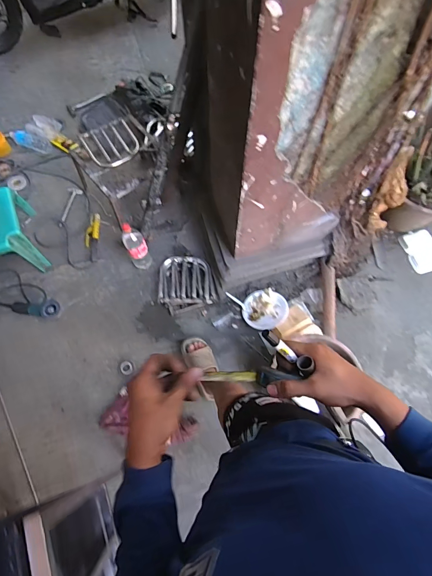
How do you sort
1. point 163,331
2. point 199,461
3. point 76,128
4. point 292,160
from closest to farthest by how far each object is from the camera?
point 292,160 → point 199,461 → point 163,331 → point 76,128

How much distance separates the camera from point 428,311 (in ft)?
5.592

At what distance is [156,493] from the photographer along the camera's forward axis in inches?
16.50

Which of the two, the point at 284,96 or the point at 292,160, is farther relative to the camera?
the point at 292,160

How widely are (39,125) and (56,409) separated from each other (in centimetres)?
164.2

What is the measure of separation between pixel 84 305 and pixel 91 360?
0.285m

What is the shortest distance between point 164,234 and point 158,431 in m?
1.519

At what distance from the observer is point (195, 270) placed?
1719 millimetres

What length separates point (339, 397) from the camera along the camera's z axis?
431 millimetres

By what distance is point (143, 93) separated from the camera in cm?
211.8

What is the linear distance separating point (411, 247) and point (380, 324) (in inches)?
18.22

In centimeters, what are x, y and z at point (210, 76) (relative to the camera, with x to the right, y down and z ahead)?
(-1.8, -69.1, 111.6)

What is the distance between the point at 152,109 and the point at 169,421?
6.815 feet

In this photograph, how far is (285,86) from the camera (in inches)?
31.31

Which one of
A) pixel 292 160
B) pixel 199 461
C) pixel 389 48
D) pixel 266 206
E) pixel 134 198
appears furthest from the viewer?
pixel 134 198

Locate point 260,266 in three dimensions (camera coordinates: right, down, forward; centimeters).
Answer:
(21.5, -10.2, 162.8)

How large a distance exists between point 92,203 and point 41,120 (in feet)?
2.031

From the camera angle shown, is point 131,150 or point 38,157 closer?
point 131,150

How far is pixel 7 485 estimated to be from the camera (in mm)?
1371

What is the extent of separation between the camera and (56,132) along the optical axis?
2029 millimetres

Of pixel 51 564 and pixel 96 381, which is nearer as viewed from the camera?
pixel 51 564

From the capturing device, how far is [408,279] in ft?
5.743

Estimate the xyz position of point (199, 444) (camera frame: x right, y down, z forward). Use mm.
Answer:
(-73, 676, 1430)
